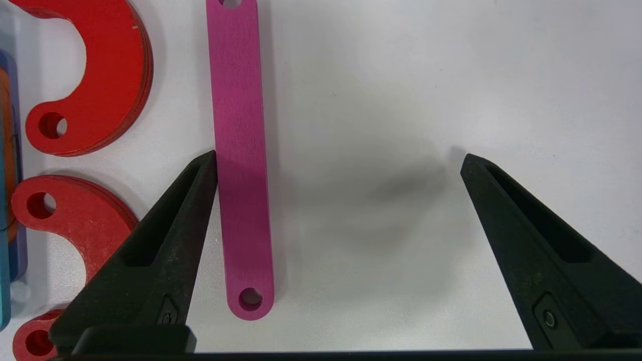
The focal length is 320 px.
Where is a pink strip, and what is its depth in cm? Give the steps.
Position in the image: (240, 160)
Opposite edges: (217, 161), (266, 158)
Size in pixels = sqrt((266 - 217)^2 + (161 - 158)^2) = 49 px
Physical size: about 1.7 cm
Distance = focal length * physical size / size in pixels = 320 * 1.7 / 49 = 11.1 cm
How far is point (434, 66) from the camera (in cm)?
13.0
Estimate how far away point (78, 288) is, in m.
0.12
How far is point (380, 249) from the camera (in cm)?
13.1
